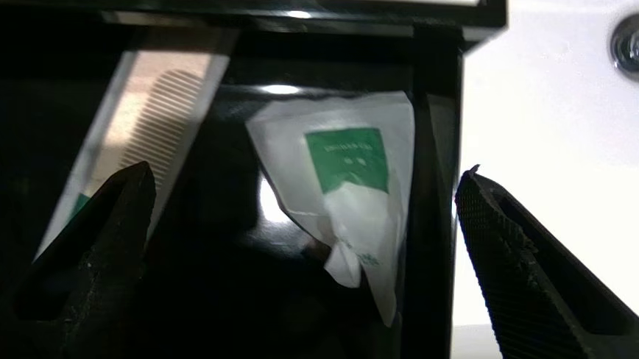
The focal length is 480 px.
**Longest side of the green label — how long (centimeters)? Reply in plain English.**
The actual length of the green label is close to 2.9 cm.

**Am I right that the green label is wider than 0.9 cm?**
Yep.

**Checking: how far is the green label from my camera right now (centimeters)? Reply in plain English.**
The green label lies at roughly 18.0 cm from the camera.

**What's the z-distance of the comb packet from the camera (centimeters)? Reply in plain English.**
Seen from the camera, the comb packet lies at a depth of 19.2 cm.

